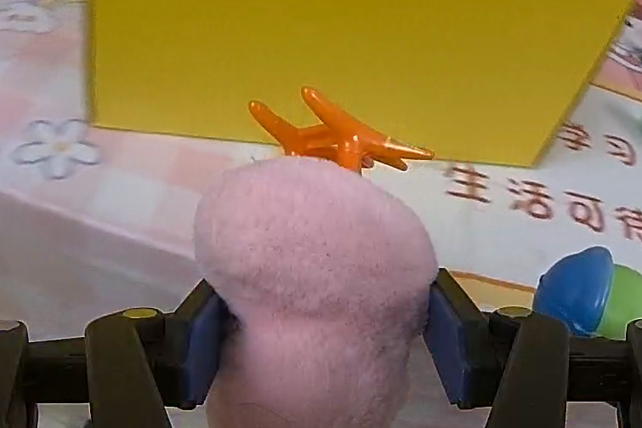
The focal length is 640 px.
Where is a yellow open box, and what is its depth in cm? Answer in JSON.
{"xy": [331, 30], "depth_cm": 26.9}
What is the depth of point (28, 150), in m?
0.279
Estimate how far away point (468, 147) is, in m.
0.337
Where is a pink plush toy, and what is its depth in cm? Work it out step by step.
Position in the image: (313, 276)
Edge pixels: (228, 308), (426, 308)
Size in the image = 426 - 228 = 198 px
Physical size ~ 4.2 cm
Distance = focal length * physical size / size in the image = 640 * 4.2 / 198 = 13.6 cm
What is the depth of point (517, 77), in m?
0.302
